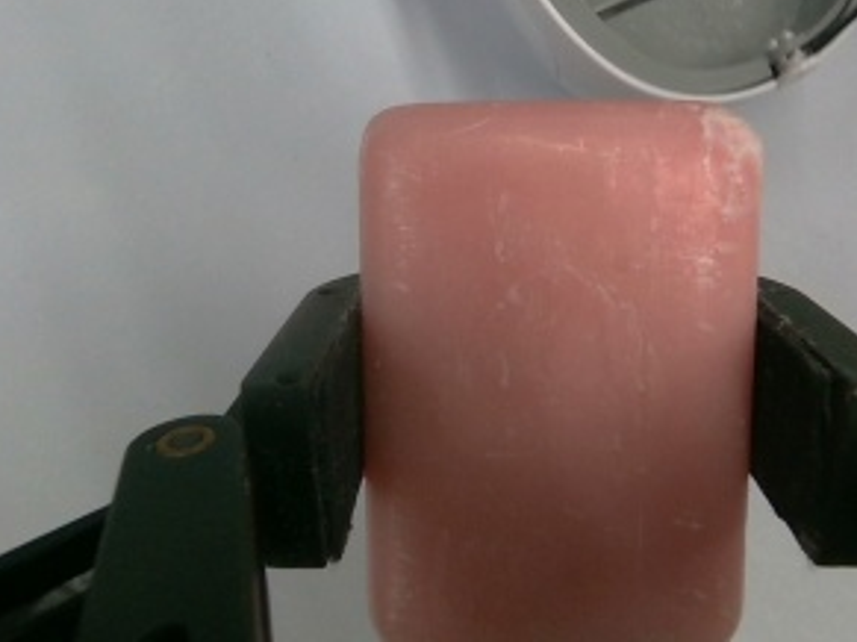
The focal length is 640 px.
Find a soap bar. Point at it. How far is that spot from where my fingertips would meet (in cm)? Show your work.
Where the fingertips would meet: at (547, 325), depth ≈ 11.2 cm
Soap bar: at (561, 222), depth ≈ 7.8 cm
Ahead = object depth - fingertip depth = 7.8 - 11.2 = -3.4 cm
Right of the fingertips ≈ -0.1 cm
Down from the fingertips ≈ -1.4 cm
Total distance = sqrt(ahead^2 + right^2 + down^2) = sqrt((-3.4)^2 + (-0.1)^2 + (-1.4)^2) = 3.7 cm
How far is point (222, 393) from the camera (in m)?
0.171
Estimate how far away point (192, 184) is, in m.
0.172
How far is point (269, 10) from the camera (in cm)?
17.3
